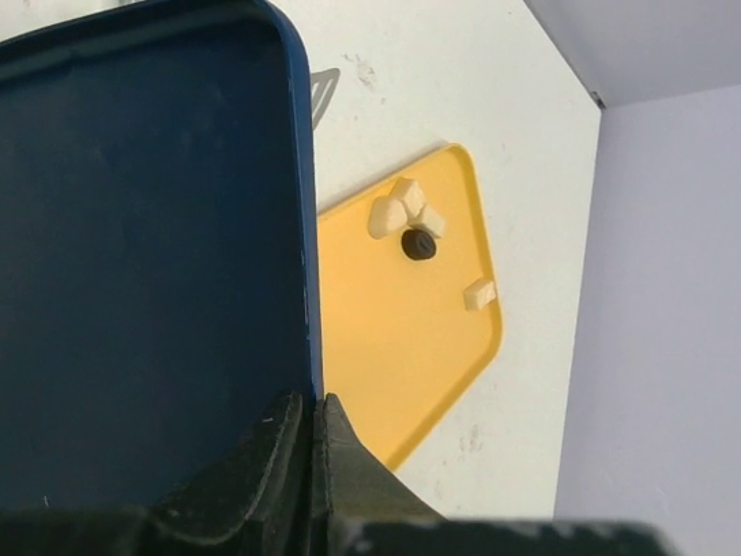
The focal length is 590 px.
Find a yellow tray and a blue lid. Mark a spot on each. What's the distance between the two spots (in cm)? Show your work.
Yellow tray: pixel (407, 346), depth ~ 50.8 cm
Blue lid: pixel (94, 153), depth ~ 17.1 cm
Gap in the image plane ~ 15.0 cm
Depth gap = 50.8 - 17.1 = 33.7 cm
Total distance = sqrt(gap in the image plane**2 + depth gap**2) = sqrt(15.0**2 + 33.7**2) = 36.9 cm
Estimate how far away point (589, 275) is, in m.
0.858
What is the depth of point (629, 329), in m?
0.809
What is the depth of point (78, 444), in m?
0.187
